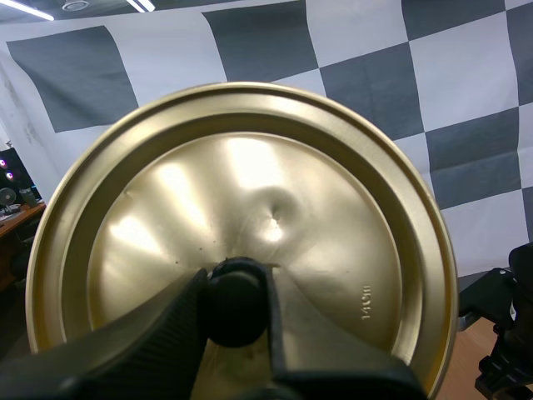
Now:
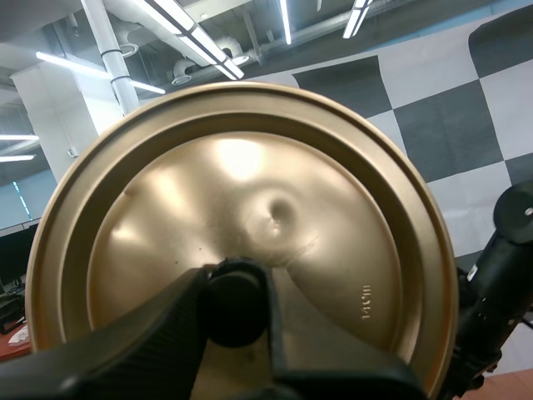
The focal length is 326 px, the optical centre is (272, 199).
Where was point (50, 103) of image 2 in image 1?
out of view
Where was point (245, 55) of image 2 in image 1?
out of view
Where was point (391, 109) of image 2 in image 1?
[318, 68]
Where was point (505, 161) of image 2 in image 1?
[425, 132]
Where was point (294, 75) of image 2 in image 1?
[204, 14]
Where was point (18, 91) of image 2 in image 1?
out of view
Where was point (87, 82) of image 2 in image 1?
out of view
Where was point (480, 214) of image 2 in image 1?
hidden
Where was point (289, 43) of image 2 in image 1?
out of view
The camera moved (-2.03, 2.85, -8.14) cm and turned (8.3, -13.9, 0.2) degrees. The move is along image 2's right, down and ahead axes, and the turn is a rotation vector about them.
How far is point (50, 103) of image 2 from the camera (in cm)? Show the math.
Same point in image 1: out of view, so can't triangulate
Depth by eye ≈ 402.4 cm
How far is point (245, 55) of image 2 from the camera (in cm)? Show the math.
Same point in image 1: out of view, so can't triangulate
Depth by eye ≈ 513.9 cm
